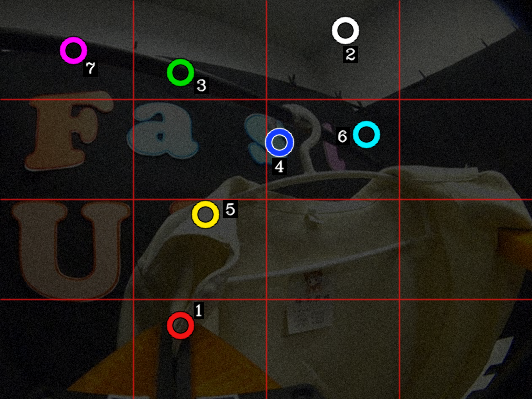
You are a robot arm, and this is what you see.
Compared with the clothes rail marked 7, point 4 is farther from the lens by 869mm.
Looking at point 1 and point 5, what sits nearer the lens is point 1.
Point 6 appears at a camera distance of 1379mm.
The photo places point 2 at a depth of 2310mm.
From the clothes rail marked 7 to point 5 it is 160mm.
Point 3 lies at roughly 183mm from the camera.
